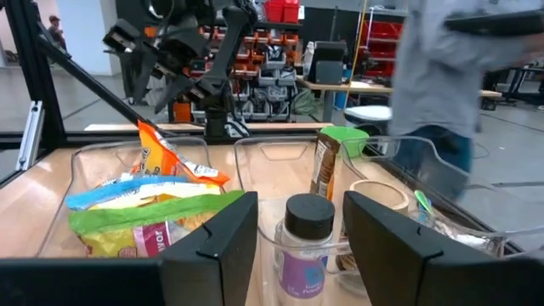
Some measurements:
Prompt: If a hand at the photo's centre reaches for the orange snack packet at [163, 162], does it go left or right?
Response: left

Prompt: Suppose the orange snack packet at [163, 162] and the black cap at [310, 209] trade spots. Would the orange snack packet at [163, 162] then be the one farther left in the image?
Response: no

